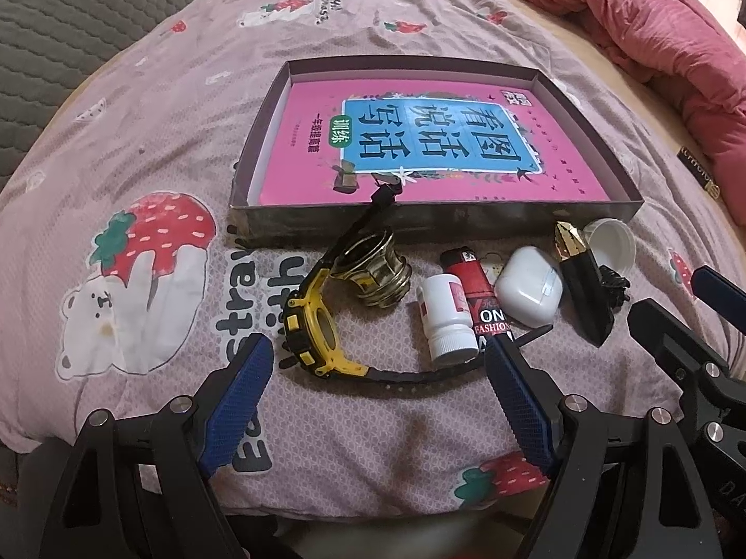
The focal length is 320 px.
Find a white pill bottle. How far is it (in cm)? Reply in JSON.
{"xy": [443, 304], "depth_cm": 16.8}
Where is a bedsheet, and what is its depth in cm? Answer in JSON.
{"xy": [151, 137], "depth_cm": 25.8}
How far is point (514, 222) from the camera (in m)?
0.203
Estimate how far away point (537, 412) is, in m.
0.071
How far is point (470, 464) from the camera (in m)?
0.148
